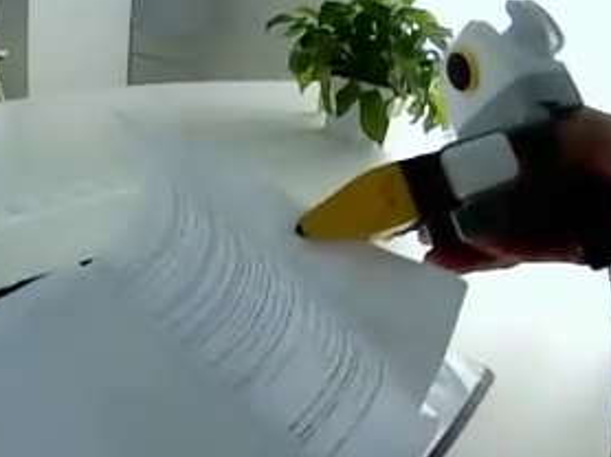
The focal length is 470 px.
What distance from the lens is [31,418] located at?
0.215 meters

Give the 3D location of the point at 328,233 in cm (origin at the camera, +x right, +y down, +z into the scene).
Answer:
(1.0, 0.2, 19.7)

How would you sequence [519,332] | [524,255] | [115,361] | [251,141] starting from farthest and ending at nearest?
[251,141]
[519,332]
[115,361]
[524,255]

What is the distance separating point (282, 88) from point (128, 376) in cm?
123.8

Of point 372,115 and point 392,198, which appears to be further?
point 372,115

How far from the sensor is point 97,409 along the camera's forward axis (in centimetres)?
23.4

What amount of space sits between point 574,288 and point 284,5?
2.666m

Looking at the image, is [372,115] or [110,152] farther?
[372,115]

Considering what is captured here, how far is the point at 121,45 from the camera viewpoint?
2.777 metres

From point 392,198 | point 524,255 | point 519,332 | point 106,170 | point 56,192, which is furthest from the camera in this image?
point 106,170

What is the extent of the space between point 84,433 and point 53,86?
285.9cm

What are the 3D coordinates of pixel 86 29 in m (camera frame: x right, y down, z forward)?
(-1.287, -1.303, 2.504)

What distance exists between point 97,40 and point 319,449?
3.015 m

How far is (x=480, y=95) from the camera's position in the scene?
9.39 inches

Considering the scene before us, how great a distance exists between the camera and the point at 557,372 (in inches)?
15.09

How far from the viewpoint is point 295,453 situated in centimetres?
24.0

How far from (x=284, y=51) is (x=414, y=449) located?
2857 millimetres

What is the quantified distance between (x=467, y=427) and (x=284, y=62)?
9.248 feet

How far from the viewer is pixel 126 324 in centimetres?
30.0

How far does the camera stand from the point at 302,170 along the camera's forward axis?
706 millimetres

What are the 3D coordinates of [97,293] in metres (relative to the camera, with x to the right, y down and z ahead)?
(-0.155, 0.048, 0.322)

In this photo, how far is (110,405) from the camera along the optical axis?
0.239 meters
